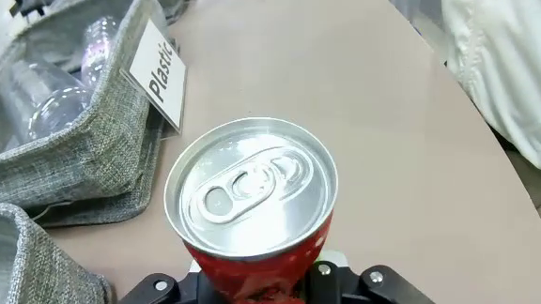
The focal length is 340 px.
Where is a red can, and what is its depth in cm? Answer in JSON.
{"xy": [252, 188], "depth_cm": 11.3}
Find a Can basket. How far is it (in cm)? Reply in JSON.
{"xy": [28, 300], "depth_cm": 12.0}
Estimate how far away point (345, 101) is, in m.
0.310
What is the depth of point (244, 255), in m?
0.098
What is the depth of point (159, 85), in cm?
30.5
